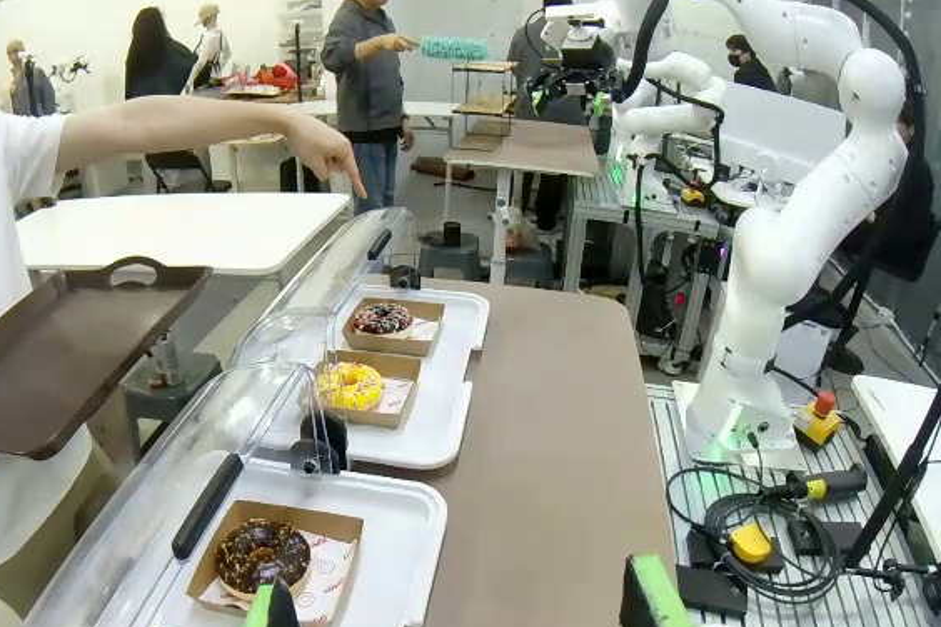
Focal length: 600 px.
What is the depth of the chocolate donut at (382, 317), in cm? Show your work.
True size ~ 9.2 cm
Edge pixels: (354, 319), (412, 319)
Size in pixels = 412 - 354 = 58 px
Depth = focal length * true size / size in pixels = 600 * 9.2 / 58 = 95.2 cm
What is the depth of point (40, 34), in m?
3.297
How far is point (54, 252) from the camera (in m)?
1.413
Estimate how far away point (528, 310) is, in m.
1.044
